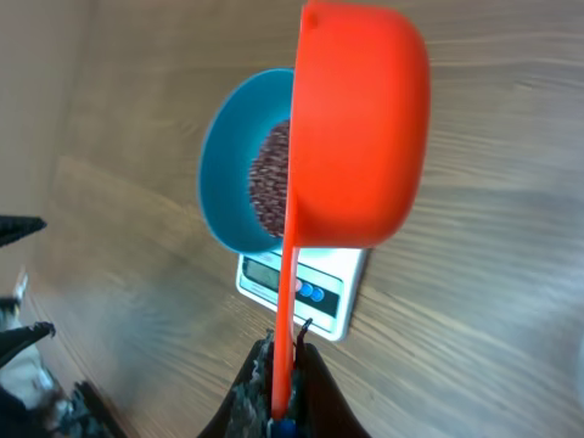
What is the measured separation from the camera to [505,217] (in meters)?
0.312

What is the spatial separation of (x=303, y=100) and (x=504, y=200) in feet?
0.924

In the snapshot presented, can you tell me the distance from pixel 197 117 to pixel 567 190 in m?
0.483

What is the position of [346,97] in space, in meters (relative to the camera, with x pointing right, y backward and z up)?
(0.012, -0.089, 0.027)

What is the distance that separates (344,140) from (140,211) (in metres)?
0.635

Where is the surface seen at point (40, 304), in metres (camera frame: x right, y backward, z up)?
(-0.565, -0.888, -0.193)

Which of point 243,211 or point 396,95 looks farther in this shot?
point 243,211

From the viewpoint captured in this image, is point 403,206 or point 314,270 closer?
point 403,206

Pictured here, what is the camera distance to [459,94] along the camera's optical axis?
349mm

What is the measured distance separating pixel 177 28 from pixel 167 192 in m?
0.291

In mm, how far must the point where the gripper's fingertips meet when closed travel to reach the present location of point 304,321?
317

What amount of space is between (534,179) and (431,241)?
0.094 m

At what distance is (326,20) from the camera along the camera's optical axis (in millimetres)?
93

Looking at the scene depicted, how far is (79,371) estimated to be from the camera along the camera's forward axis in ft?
2.387

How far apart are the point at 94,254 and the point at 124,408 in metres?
0.288

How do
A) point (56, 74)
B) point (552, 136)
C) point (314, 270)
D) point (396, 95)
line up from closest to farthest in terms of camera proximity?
point (396, 95) → point (552, 136) → point (314, 270) → point (56, 74)

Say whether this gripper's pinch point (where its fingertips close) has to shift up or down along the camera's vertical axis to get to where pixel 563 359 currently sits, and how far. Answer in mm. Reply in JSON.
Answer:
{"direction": "down", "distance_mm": 65}

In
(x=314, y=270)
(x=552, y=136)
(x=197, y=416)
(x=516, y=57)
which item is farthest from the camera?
(x=197, y=416)

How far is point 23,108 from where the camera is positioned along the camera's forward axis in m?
0.887

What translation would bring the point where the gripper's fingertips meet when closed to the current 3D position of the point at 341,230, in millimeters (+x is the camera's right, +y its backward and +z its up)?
(12, -3, 32)

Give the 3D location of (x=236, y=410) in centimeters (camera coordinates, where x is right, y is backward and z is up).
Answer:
(-0.9, -6.2, -3.0)

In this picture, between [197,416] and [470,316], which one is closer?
[470,316]

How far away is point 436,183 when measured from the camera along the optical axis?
13.84 inches

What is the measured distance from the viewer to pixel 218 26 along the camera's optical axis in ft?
1.967

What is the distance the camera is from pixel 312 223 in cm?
9.7

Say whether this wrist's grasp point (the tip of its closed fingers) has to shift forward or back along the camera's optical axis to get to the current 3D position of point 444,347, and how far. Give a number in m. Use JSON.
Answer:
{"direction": "forward", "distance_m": 0.233}

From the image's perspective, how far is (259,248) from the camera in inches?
14.21
